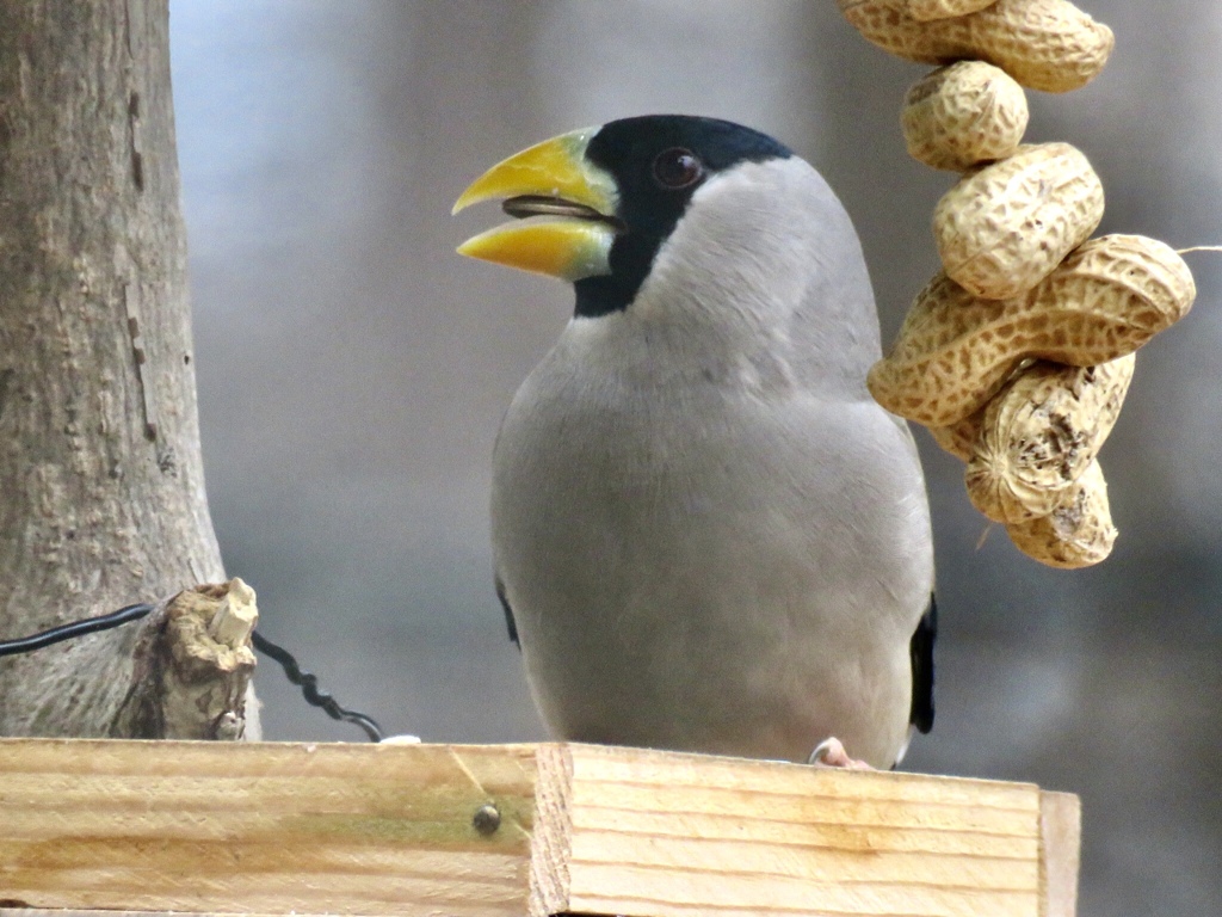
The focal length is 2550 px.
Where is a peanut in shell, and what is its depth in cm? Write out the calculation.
Location: (1028, 327)
Opposite edges: (869, 387), (1186, 269)
Size in pixels = √((1186 - 869)² + (387 - 269)²) = 338 px
Actual size ≈ 4.0 cm
Distance = focal length × actual size / size in pixels = 2550 × 4.0 / 338 = 30.2 cm
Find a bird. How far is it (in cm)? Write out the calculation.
Location: (708, 457)
Opposite edges: (634, 119), (771, 756)
Size in pixels = √((771 - 634)² + (756 - 119)²) = 652 px
Actual size ≈ 8.9 cm
Distance = focal length × actual size / size in pixels = 2550 × 8.9 / 652 = 34.8 cm
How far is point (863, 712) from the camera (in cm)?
35.0
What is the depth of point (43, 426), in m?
0.356
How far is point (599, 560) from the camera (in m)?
0.345
